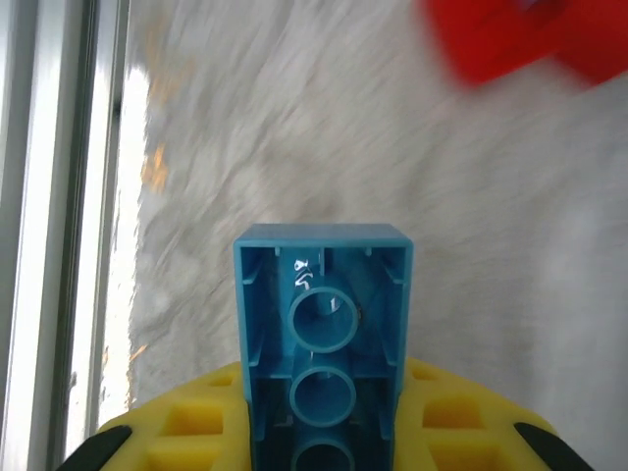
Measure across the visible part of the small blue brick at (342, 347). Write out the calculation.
Real span: about 2.9 cm
Endpoints: (240, 347), (404, 347)
Span in pixels = 404 - 240 = 164 px
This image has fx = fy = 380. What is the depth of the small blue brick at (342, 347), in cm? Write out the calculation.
Distance = focal length * real span / span in pixels = 380 * 2.9 / 164 = 6.7 cm
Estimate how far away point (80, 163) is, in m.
0.14
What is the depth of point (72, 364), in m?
0.14
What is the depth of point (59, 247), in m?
0.14
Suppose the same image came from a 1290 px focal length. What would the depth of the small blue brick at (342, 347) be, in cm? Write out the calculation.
Distance = focal length * real span / span in pixels = 1290 * 2.9 / 164 = 22.8 cm
